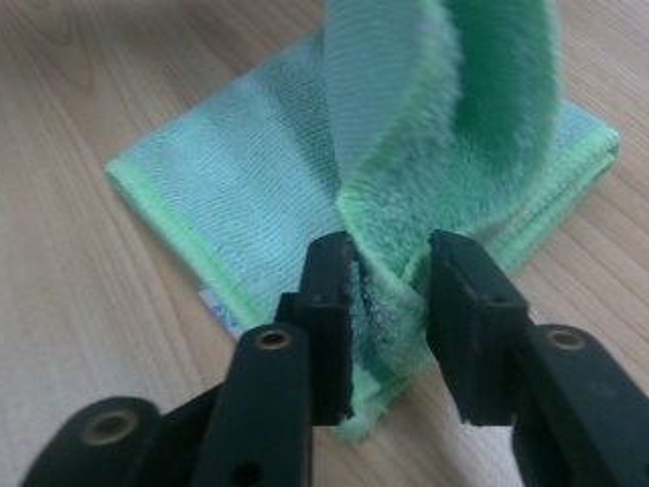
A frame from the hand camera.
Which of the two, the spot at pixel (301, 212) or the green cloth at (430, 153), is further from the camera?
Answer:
the spot at pixel (301, 212)
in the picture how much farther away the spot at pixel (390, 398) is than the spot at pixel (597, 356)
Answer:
0.047 m
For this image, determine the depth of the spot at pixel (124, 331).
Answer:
0.138 m
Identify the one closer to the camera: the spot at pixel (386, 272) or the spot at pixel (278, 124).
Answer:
the spot at pixel (386, 272)
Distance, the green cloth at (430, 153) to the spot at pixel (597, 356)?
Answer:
0.060 m
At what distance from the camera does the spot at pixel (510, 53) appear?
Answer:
0.092 m
